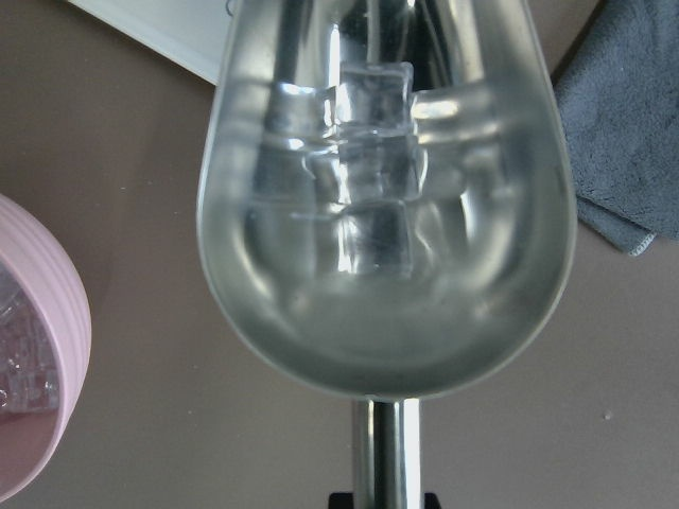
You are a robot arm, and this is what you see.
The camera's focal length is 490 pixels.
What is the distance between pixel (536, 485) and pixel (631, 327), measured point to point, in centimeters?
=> About 14 centimeters.
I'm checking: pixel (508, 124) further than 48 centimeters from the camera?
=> No.
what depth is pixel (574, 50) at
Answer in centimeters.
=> About 28 centimeters.
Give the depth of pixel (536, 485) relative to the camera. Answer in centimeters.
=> About 38 centimeters.
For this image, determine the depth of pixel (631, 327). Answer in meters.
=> About 0.33 meters.
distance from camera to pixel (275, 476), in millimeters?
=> About 374 millimeters.
